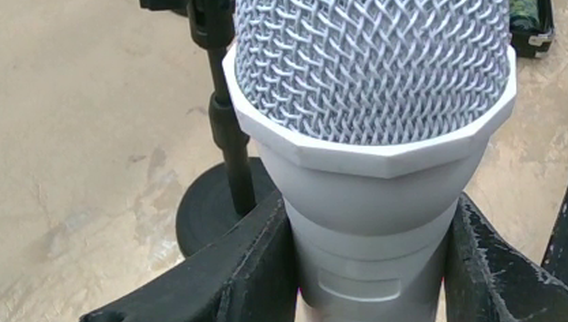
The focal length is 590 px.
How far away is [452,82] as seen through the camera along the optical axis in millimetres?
82

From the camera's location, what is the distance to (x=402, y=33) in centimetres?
7.8

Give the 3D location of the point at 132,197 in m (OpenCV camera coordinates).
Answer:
(-0.120, 0.028, 0.520)

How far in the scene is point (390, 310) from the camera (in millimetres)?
124

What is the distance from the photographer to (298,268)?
12.9cm

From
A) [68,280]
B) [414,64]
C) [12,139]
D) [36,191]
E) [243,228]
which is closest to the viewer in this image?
[414,64]

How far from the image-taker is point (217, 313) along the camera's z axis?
84 mm

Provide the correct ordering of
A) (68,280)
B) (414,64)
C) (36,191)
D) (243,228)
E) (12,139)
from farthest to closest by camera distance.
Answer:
(12,139)
(36,191)
(68,280)
(243,228)
(414,64)

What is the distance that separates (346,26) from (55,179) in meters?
0.497

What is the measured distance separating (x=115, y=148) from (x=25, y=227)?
92 millimetres

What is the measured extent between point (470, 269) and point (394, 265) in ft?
0.072

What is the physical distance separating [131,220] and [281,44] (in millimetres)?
444

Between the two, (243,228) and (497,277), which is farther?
(243,228)

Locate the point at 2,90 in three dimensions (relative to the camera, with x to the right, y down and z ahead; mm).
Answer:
(-256, -68, 599)

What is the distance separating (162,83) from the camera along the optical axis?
594 mm

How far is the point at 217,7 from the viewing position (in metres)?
0.310

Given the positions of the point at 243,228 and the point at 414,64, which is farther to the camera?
the point at 243,228

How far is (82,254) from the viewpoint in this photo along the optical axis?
49.2 centimetres

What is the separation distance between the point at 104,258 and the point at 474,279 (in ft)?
1.428

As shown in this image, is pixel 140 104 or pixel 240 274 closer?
pixel 240 274

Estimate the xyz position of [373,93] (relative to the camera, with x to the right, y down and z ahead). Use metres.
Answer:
(0.013, -0.010, 0.082)

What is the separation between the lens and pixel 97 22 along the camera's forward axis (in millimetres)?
653
